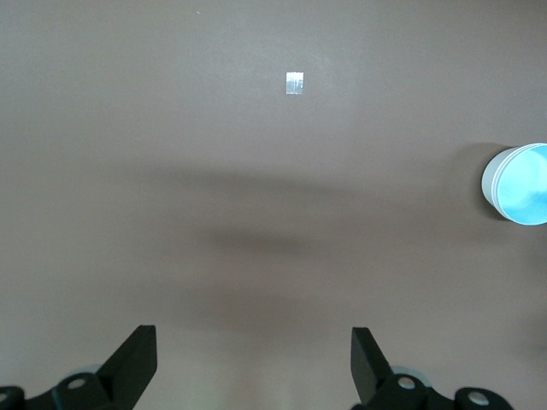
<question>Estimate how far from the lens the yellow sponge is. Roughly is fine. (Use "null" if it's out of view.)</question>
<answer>null</answer>
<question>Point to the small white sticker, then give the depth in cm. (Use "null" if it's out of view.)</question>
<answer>(295, 83), 48 cm</answer>
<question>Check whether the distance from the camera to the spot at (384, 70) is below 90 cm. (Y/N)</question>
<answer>Y</answer>
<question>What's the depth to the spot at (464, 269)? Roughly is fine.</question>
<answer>The depth is 57 cm.</answer>
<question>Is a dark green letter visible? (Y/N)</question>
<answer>N</answer>
